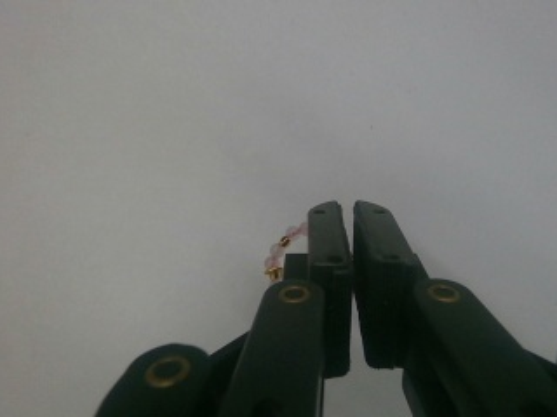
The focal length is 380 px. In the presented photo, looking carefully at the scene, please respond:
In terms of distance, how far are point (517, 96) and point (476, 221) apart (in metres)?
0.071

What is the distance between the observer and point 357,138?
6.59 inches

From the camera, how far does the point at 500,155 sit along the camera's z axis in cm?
16.4

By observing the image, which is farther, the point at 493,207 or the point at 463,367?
the point at 493,207

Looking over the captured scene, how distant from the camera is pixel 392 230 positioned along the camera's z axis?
0.083 meters

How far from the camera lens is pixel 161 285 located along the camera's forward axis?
0.148 m

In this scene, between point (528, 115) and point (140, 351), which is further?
point (528, 115)

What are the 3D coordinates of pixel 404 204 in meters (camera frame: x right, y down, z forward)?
(0.054, -0.002, 0.157)

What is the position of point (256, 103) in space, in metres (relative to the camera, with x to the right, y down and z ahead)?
(-0.010, -0.048, 0.174)

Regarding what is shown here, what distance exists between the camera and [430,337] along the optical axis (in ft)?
0.197

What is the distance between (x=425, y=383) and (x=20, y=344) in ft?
0.466

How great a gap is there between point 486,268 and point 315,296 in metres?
0.110

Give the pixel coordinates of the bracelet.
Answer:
[282,244]

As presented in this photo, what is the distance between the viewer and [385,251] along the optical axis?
7.5cm

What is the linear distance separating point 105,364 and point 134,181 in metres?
0.071

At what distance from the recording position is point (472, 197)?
0.518 ft

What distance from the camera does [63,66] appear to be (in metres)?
0.182

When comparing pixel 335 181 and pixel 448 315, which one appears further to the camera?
pixel 335 181
